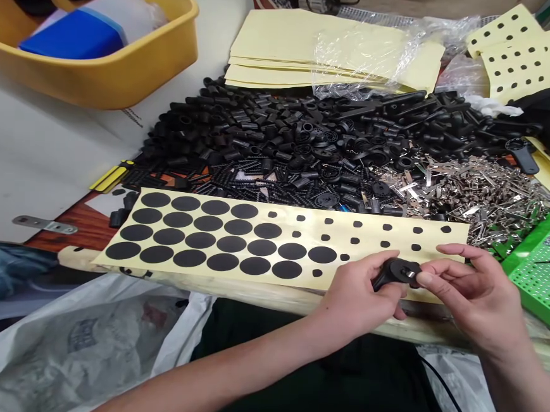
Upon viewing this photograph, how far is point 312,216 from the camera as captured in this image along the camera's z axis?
294 millimetres

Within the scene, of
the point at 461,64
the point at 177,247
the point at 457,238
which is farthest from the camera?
the point at 461,64

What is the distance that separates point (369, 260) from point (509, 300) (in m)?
0.127

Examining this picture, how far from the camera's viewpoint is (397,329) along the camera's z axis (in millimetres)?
206

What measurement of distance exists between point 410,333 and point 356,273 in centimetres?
12.8

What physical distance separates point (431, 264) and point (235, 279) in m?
0.237

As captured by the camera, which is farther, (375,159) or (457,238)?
(375,159)

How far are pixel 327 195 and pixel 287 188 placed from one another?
65mm

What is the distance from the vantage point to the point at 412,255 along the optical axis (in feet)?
0.779

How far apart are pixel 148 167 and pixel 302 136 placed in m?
0.270

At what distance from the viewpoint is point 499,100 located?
1.141 ft

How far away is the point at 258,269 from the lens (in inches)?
10.89

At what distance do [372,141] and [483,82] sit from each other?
1.118 ft

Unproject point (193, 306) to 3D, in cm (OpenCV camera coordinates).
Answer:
(-14.8, 25.6, 43.7)

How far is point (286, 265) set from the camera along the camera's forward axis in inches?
10.82

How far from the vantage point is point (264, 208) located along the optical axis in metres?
0.312

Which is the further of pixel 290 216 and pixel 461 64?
pixel 461 64

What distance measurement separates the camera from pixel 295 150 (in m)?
0.350

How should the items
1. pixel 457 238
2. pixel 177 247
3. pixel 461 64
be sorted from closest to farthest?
pixel 457 238 < pixel 177 247 < pixel 461 64

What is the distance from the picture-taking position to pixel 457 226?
22.5cm

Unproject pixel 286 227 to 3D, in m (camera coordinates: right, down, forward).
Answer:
(0.019, 0.041, 0.298)

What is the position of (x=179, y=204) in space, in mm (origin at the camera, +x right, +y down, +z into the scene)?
(-132, -2, 333)
